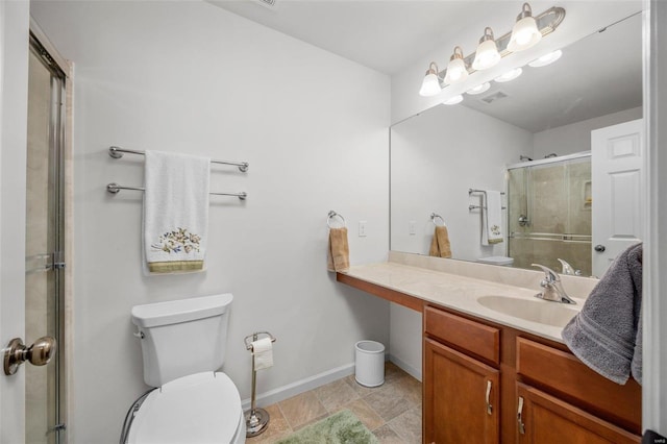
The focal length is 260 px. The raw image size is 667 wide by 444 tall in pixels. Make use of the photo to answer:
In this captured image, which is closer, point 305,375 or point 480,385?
point 480,385

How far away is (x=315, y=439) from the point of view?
4.69ft

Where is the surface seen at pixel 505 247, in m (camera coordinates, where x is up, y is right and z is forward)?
(-0.15, 1.02, 1.56)

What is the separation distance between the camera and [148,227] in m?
1.33

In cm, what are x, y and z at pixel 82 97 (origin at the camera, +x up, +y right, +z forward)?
(59, -119, 125)

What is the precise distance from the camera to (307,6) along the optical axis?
60.2 inches

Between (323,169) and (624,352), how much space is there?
5.39ft

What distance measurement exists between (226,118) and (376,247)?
1.44 m

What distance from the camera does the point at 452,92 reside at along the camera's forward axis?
1.79 metres

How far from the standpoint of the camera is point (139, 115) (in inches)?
53.2

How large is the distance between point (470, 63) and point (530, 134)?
58 centimetres

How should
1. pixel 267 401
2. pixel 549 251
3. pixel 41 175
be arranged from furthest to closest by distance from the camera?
1. pixel 267 401
2. pixel 549 251
3. pixel 41 175

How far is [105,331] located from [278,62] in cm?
181

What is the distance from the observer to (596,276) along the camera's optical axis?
121cm

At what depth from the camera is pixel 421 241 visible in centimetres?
205

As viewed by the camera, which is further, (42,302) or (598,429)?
(42,302)

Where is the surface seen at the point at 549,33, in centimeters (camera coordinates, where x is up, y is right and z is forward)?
(94, 108, 132)

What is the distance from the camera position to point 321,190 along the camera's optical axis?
6.23 ft

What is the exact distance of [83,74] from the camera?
1255mm

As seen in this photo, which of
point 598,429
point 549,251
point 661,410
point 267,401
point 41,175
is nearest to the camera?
point 661,410

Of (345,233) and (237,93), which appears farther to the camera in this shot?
(345,233)

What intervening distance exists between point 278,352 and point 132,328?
836 millimetres

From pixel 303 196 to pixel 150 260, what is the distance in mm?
944
